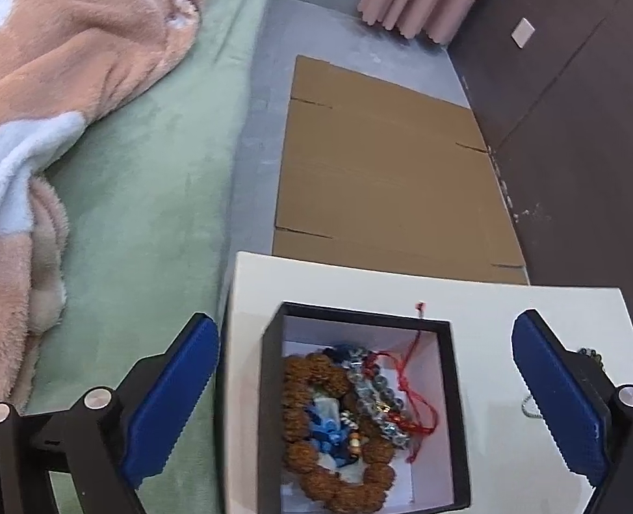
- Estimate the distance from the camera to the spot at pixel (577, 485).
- 256 mm.
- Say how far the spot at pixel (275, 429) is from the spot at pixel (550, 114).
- 1157 mm.
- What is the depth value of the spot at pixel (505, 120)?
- 1166 mm.
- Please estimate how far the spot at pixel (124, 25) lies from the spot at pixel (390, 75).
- 1189 mm.
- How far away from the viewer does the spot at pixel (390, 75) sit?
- 1321 mm.
